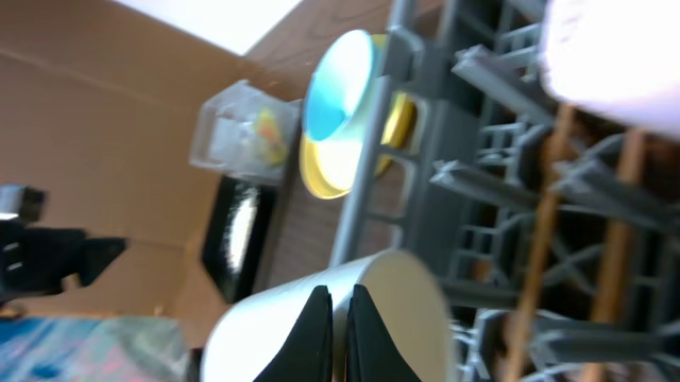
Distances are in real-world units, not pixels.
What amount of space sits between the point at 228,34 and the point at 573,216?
0.981 meters

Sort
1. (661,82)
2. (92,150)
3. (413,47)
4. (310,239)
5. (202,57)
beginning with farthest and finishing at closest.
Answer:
(202,57) → (92,150) → (310,239) → (413,47) → (661,82)

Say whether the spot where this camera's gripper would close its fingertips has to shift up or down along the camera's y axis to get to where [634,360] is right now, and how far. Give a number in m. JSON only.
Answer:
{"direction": "down", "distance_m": 0.030}

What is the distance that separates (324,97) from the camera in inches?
15.75

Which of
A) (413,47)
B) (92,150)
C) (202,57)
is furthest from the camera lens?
(202,57)

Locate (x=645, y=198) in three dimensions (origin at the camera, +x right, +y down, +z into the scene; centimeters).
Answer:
(11.4, 0.4, 12.6)

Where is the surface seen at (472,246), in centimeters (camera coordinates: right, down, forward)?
(8.7, 3.7, 22.1)

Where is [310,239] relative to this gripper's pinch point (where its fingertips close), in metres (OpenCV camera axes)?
(-0.031, 0.025, 0.323)

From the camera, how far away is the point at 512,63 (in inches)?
8.91

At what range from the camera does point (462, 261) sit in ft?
0.736

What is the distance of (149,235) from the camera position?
3.181 ft

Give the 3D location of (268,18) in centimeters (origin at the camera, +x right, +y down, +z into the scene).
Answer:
(-16.4, -41.0, 82.2)

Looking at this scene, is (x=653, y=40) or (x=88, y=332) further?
(x=88, y=332)

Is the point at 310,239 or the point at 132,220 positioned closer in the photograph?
the point at 310,239

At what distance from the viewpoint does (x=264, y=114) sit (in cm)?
52.6

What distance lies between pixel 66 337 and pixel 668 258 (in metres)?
1.203

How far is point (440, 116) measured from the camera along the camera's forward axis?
21.5 cm

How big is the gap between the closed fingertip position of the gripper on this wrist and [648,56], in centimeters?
11.5

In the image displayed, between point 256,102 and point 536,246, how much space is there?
1.378 ft

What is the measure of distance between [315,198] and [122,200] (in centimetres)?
74.7

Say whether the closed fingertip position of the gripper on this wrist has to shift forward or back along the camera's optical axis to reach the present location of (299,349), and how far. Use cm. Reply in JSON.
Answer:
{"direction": "back", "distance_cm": 2.9}

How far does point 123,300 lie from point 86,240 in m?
0.639

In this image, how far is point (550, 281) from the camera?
0.171m

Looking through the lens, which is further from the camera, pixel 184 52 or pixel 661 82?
pixel 184 52

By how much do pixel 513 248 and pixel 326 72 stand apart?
27.7 cm

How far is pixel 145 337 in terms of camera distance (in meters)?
0.993

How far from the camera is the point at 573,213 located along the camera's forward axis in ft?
0.576
